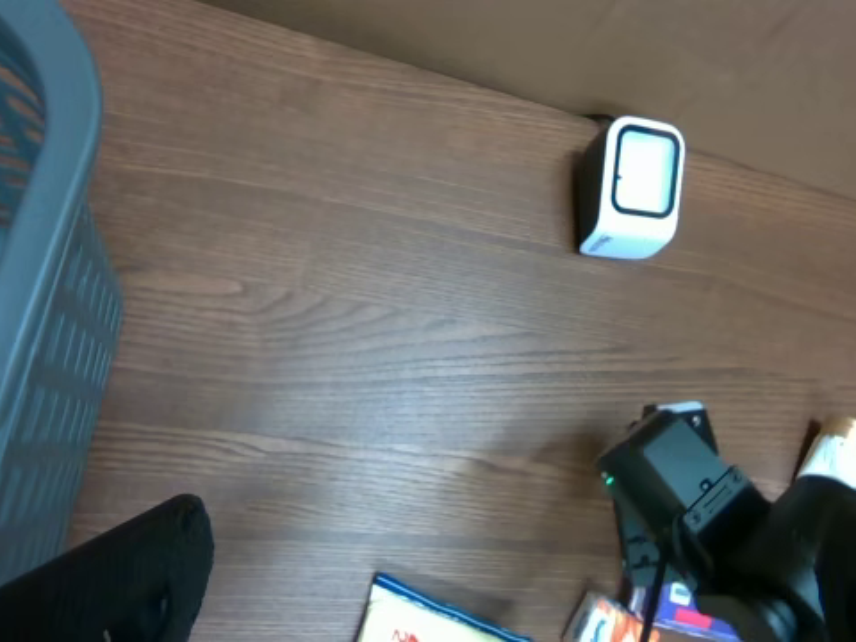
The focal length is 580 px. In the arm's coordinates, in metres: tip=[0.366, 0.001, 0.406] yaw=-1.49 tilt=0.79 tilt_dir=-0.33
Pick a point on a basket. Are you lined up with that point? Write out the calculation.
Basket: at (24, 279)
Spot straight below the gripper: (310, 479)
Gap right in the image ≈ -0.122 m
Gap up in the image ≈ 0.072 m
Image right, in the arm's axes = (cos(yaw), sin(yaw)) = (cos(-1.49), sin(-1.49)) = (0.081, -0.997)
Image up, in the arm's axes = (-sin(yaw), cos(yaw)) = (0.997, 0.081)
Move = gap right × image right + gap up × image up = -0.122 × (0.081, -0.997) + 0.072 × (0.997, 0.081) = (0.062, 0.127) m
Goal = tip + move = (0.366, 0.001) + (0.062, 0.127) = (0.428, 0.128) m
Distance to move = √(0.062² + 0.127²) = 0.141 m
Lined up (within 0.02 m)? 0.141 ≥ 0.02, so no
